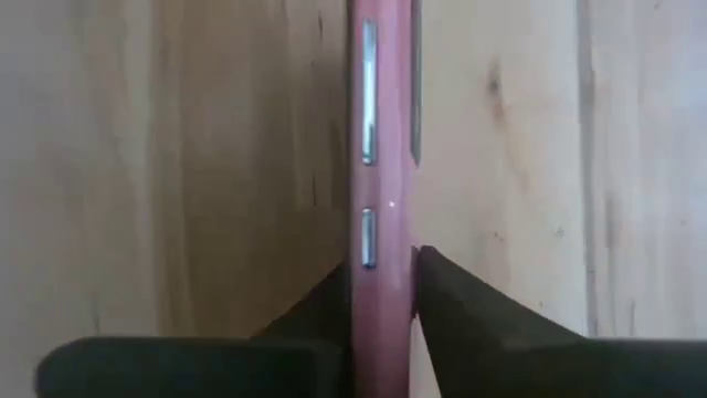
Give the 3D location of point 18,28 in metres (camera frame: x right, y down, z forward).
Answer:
(-0.076, -0.039, 0.080)

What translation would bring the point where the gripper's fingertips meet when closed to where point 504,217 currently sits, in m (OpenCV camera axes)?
(0.047, -0.012, 0.028)

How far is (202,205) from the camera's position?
96 millimetres

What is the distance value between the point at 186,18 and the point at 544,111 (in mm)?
131

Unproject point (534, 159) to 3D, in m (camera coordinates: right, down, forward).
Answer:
(0.071, -0.017, 0.142)

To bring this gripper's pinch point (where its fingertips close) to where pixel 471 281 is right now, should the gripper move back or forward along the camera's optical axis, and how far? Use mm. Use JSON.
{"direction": "back", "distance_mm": 29}

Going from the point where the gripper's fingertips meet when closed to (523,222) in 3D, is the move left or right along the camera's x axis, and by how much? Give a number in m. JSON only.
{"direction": "right", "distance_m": 0.056}

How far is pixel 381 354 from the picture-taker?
0.07 metres

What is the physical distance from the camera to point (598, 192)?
15.6cm

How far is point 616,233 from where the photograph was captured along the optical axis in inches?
6.38

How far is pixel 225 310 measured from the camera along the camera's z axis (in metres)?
0.10

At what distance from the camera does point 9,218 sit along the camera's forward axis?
0.08 meters

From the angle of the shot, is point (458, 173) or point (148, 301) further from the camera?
point (458, 173)

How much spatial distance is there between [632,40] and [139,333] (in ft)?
0.73

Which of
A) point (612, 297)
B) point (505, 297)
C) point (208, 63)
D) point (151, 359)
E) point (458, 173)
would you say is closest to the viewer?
point (151, 359)

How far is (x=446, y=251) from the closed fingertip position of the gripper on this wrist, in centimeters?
2.9

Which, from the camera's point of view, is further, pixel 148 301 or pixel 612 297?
pixel 612 297

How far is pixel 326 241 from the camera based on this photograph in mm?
110

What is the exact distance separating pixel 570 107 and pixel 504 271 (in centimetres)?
7.5

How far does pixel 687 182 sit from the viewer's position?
18.2 cm

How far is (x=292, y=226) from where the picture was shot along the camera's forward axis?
0.10 metres

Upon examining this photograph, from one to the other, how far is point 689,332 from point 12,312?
280mm

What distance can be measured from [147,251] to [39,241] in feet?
0.07

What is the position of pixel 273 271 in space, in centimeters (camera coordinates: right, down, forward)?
(-2.4, 2.0, 10.4)

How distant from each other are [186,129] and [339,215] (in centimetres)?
4.9

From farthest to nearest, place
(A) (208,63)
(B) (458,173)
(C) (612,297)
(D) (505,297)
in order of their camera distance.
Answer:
(C) (612,297) > (B) (458,173) > (A) (208,63) > (D) (505,297)

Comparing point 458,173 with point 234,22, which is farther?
point 458,173
